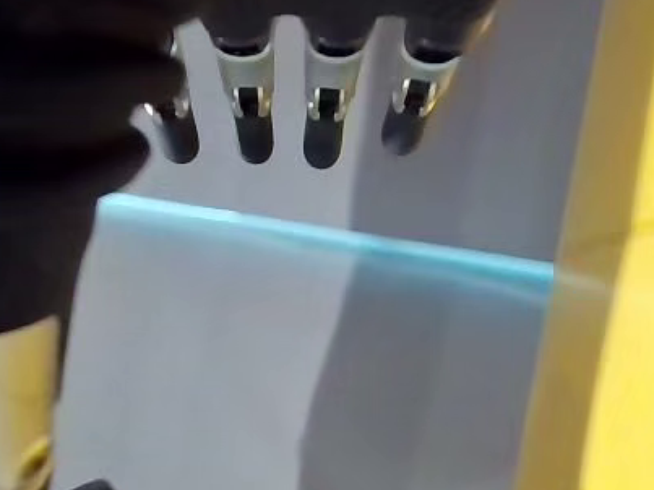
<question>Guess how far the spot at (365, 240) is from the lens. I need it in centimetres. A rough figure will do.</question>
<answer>74 cm or so.</answer>
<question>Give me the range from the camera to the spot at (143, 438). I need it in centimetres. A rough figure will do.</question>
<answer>Somewhere near 76 cm.</answer>
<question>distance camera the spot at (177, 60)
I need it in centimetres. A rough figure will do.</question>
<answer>Depth: 6 cm.</answer>
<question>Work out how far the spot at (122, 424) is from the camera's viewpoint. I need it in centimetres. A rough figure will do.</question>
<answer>76 cm, roughly.</answer>
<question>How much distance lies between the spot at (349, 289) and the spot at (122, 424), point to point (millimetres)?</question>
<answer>~410 mm</answer>
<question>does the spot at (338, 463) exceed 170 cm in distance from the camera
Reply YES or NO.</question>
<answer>NO</answer>
